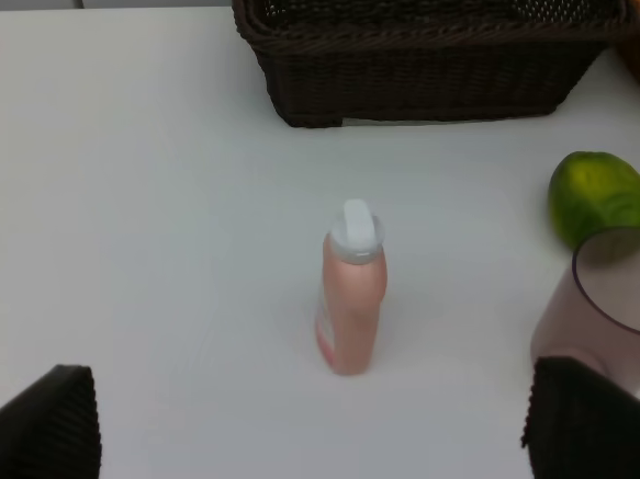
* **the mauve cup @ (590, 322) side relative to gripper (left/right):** right
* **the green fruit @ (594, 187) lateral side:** right
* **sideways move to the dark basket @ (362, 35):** 4.5 cm right
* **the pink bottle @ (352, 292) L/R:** right
